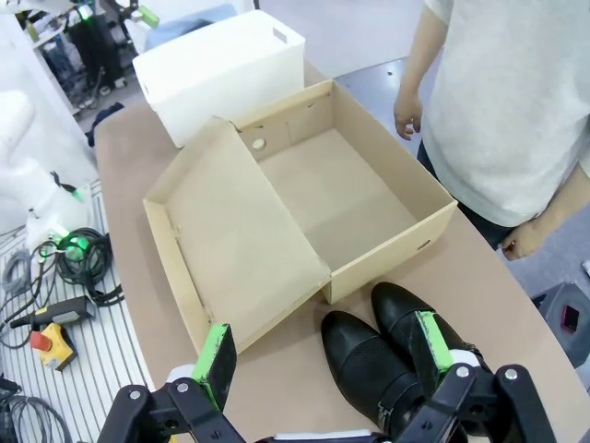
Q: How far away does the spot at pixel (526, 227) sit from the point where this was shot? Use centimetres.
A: Around 60.7 centimetres
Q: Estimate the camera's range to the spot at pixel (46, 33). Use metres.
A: Around 1.877 metres
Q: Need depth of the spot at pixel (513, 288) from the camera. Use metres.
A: Around 0.470 metres
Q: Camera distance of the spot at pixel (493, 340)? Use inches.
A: Around 17.1 inches
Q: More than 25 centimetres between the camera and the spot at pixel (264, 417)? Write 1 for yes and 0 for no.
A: 1
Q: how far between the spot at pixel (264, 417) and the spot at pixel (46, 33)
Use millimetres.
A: Around 3143 millimetres
